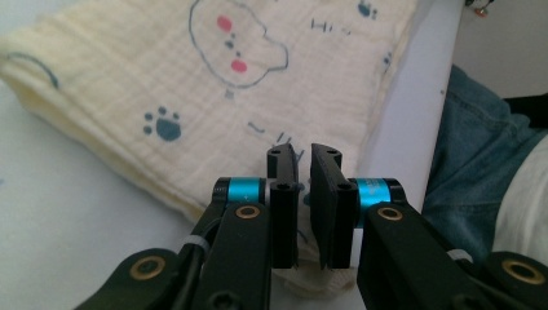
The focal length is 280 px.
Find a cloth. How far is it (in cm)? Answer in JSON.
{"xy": [141, 106], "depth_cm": 10.5}
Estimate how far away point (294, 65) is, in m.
0.157
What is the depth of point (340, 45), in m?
0.174
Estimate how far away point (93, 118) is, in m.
0.109
